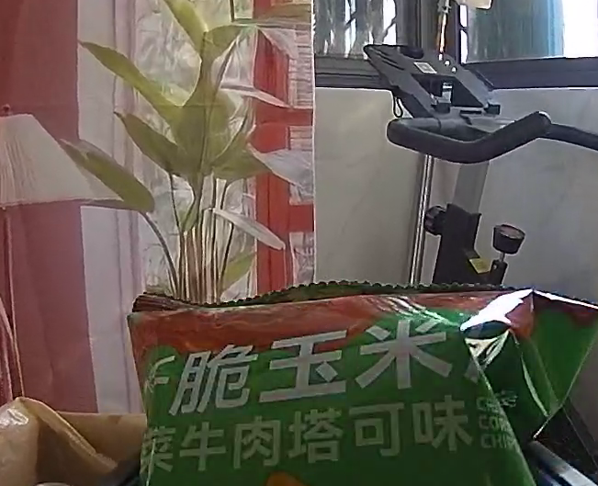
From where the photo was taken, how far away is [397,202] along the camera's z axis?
159.8 centimetres

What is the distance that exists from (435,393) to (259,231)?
0.955 meters

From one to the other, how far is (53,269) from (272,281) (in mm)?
351

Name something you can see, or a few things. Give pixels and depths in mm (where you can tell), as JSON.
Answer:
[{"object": "black exercise bike", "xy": [529, 139]}, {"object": "open brown cardboard box", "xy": [69, 452], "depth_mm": 412}]

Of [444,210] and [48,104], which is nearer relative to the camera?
[48,104]

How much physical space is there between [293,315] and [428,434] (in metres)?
0.036

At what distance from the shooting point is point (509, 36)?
1569 mm

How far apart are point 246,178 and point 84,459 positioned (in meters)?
0.677

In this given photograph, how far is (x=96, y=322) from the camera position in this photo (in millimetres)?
938

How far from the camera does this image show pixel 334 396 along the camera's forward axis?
11.5cm

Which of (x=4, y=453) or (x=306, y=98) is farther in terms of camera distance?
(x=306, y=98)

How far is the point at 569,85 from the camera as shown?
137.4 centimetres

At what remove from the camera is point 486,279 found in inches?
45.03

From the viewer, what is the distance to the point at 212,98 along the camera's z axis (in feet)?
3.253

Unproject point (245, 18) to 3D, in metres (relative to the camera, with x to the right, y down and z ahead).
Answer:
(-0.083, -0.340, 1.002)

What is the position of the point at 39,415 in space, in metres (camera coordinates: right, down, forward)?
(-0.173, 0.112, 0.421)

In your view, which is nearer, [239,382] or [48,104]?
[239,382]

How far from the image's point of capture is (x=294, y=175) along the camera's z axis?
108.3 centimetres
